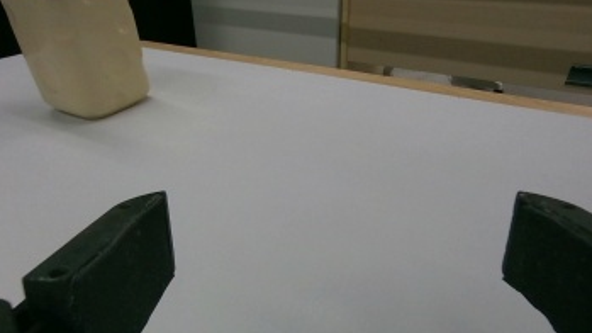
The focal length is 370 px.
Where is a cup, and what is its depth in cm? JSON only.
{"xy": [77, 51], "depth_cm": 31.1}
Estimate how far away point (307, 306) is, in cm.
17.2
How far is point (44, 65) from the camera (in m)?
0.33
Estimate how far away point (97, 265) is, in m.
0.06
